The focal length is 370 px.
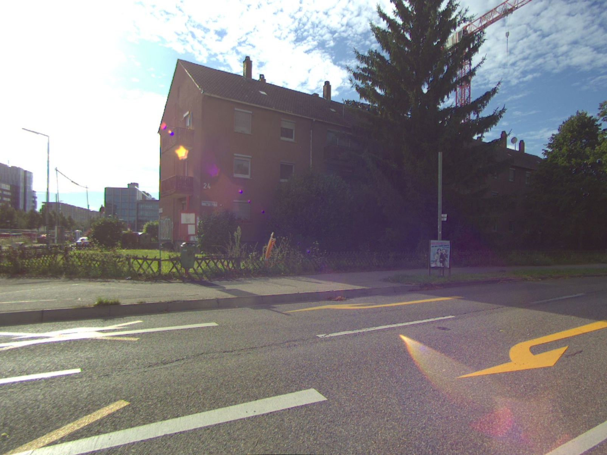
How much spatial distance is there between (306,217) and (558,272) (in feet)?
36.6

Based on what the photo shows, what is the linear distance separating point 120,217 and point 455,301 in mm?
19701

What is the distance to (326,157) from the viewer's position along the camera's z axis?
87.5 ft

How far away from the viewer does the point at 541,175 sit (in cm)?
3731

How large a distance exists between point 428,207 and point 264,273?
37.2ft

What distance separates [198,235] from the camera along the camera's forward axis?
18705 mm

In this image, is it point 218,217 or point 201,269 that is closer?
point 201,269

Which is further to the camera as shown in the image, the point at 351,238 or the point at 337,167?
the point at 337,167

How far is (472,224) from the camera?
1915 centimetres

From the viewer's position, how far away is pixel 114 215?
71.4 ft

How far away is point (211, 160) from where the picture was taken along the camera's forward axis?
22301 millimetres

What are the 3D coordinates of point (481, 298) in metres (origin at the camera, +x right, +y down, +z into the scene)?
(4.03, 1.54, 8.63)

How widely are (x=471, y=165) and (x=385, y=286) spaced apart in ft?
40.6

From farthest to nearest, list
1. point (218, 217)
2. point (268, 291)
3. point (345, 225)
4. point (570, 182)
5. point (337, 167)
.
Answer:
1. point (570, 182)
2. point (337, 167)
3. point (345, 225)
4. point (218, 217)
5. point (268, 291)

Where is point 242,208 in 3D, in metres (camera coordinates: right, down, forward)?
(-3.91, -1.17, 23.60)

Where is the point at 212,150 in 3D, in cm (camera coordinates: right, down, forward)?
(-552, -446, 2231)

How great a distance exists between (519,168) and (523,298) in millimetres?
41668

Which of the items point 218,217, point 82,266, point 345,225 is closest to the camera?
point 82,266

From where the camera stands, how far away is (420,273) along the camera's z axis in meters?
11.8

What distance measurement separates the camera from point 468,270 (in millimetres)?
13588

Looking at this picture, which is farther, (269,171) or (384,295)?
(269,171)

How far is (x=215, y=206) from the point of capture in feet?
73.6

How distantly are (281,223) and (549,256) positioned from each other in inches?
565
